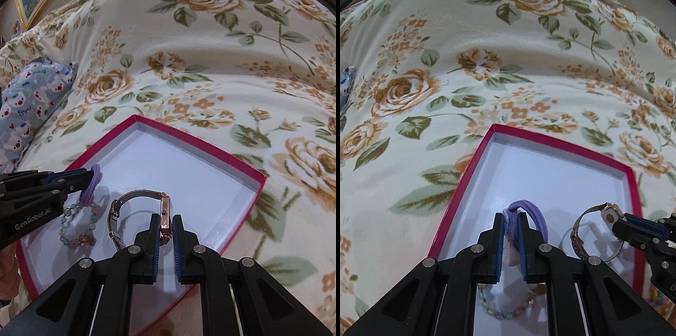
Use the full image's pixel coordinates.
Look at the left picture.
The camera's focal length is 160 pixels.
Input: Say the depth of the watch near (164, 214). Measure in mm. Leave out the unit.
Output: 122
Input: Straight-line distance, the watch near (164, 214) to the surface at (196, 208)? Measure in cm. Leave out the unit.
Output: 4.5
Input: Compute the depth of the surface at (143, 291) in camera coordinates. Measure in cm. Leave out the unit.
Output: 11.0
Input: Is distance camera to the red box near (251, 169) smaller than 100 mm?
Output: No
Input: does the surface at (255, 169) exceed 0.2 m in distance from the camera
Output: No
